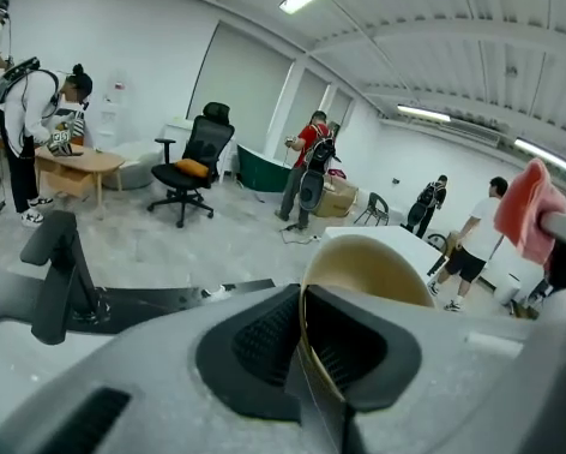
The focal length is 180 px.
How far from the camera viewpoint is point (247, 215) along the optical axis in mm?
2310

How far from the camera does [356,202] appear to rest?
14.494 ft

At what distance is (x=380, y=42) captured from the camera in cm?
151.1

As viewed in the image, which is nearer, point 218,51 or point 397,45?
point 397,45

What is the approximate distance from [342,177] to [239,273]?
10.352 feet

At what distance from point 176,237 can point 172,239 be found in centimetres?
5.7

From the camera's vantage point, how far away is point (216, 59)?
2111mm

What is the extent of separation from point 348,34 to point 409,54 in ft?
3.138

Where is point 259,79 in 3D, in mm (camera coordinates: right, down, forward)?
(-487, -2602, 2595)

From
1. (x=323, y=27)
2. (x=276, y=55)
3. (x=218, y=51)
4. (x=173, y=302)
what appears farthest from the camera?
(x=276, y=55)

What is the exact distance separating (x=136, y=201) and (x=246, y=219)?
1.270 metres

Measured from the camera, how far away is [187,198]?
6.019 ft

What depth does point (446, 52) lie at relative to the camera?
1.015m

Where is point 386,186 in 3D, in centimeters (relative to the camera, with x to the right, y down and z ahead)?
(283.4, -103.3, 437.5)

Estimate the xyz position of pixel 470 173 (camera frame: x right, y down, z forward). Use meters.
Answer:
(4.032, -0.971, 2.599)

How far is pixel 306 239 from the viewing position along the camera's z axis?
2265 mm

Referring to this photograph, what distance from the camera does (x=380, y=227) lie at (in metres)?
1.791

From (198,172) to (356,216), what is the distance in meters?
3.140

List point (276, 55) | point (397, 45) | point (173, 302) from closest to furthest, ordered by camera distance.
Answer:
point (173, 302)
point (397, 45)
point (276, 55)

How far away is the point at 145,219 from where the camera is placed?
1552 millimetres

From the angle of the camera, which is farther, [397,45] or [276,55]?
[276,55]

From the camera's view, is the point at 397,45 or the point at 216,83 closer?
the point at 397,45

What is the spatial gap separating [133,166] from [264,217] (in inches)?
65.99
